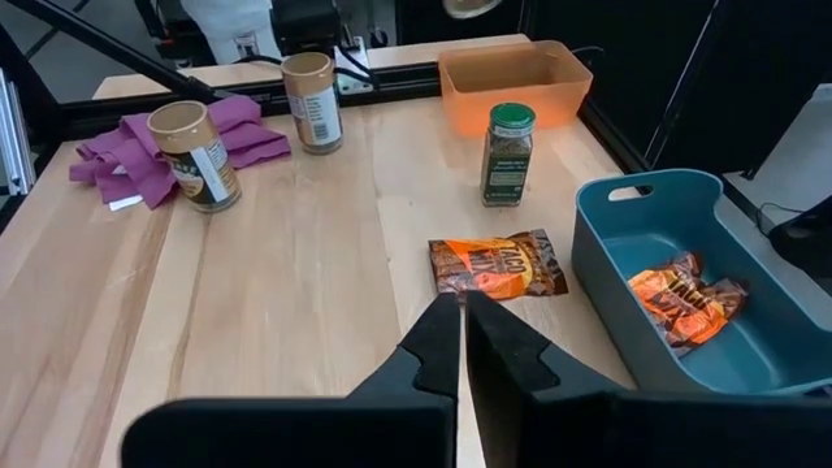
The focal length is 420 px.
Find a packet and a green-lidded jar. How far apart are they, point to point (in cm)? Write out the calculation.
Packet: at (507, 267), depth ≈ 40.0 cm
Green-lidded jar: at (507, 157), depth ≈ 42.4 cm
Gap across the image ≈ 10.9 cm
Depth gap = 42.4 - 40.0 = 2.4 cm
Distance = √(gap across the image² + depth gap²) = √(10.9² + 2.4²) = 11.2 cm
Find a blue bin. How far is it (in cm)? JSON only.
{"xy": [767, 356], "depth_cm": 33.8}
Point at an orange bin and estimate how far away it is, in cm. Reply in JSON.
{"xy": [529, 73], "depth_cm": 64.7}
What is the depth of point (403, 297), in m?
0.396
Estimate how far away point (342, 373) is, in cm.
34.5
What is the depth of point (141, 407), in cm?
32.7
